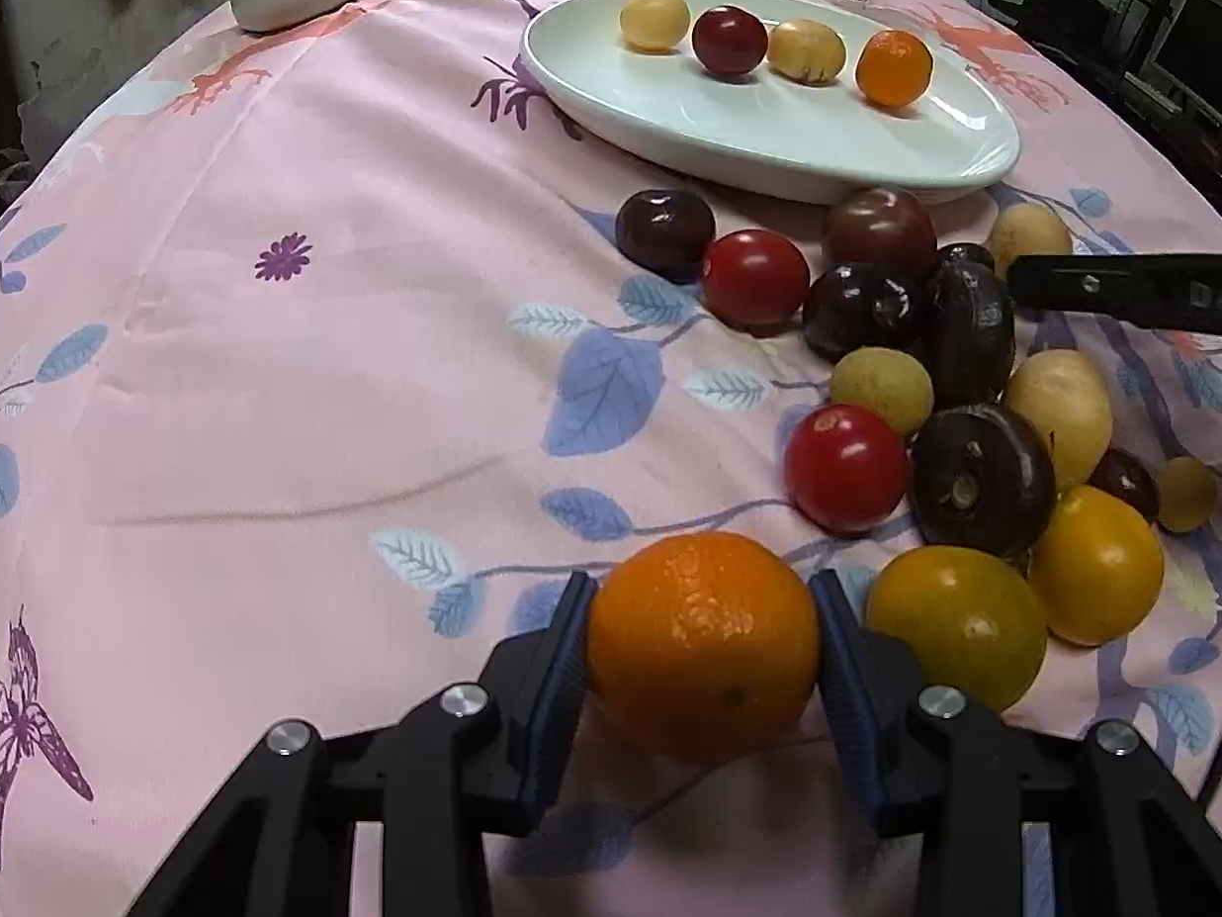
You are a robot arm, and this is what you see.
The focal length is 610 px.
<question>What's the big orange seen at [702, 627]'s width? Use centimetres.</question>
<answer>4.0 cm</answer>
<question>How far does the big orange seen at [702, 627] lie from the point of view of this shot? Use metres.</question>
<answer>0.095 m</answer>
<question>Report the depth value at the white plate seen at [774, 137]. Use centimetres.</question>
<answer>25.5 cm</answer>
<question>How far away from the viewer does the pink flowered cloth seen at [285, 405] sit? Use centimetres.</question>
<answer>14.9 cm</answer>
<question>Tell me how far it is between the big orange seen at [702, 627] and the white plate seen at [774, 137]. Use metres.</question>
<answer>0.233 m</answer>
